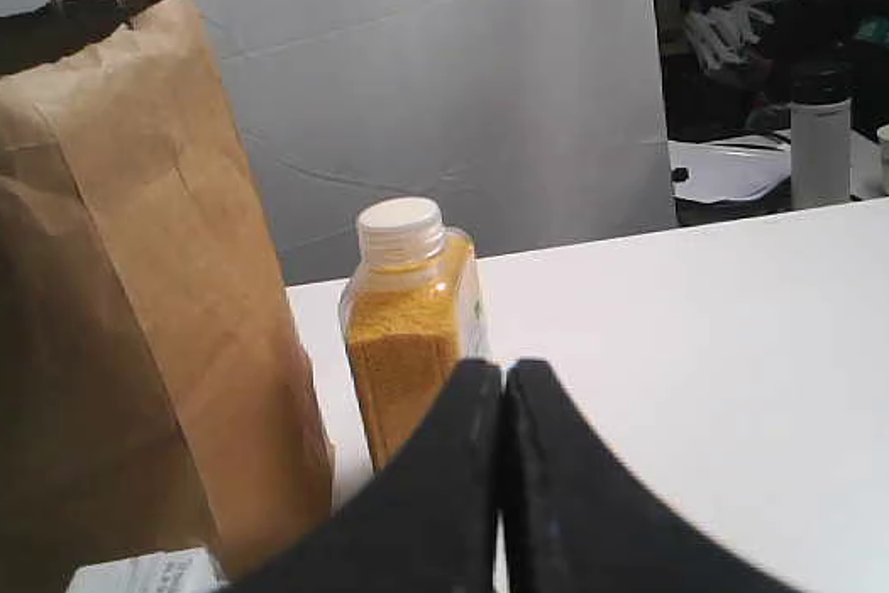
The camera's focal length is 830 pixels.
Input: how far is the brown paper bag at (105, 297) in front of gripper along the direction its pointing
Output: 6.2 inches
Input: can u tell if the brown paper bag at (105, 297) is left or right of gripper
Output: Left
